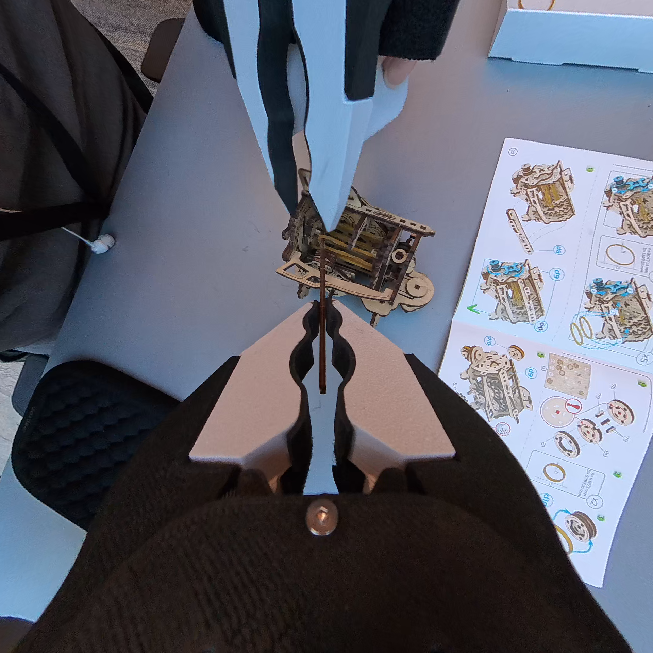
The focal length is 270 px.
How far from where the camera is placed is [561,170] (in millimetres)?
213

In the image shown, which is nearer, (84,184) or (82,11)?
(84,184)

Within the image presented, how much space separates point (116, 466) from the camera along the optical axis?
23.1cm

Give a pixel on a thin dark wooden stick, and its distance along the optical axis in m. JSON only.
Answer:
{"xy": [322, 346], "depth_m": 0.142}

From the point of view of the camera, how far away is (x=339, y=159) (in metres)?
0.117

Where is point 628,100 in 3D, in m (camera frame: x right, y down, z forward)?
(0.231, -0.173, 0.210)

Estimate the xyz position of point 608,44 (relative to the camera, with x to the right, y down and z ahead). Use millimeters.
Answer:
(205, -206, 200)

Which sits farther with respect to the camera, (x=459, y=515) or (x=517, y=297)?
(x=517, y=297)

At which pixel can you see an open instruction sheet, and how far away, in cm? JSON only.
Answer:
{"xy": [565, 318], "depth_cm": 20.2}

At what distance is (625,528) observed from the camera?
189 mm

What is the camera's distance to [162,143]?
27.1cm

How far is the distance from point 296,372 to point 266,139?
0.388 ft

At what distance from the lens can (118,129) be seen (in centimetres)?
26.5

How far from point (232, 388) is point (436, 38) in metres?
0.144

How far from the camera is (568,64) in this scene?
0.219m

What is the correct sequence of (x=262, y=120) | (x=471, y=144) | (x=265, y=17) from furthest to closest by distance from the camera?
(x=471, y=144) > (x=262, y=120) > (x=265, y=17)

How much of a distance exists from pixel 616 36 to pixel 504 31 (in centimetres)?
7.4

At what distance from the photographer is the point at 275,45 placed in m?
0.116

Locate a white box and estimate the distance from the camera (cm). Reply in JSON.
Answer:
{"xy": [572, 38], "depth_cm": 20.2}

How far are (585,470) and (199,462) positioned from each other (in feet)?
0.847

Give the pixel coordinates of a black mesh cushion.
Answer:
(70, 434)
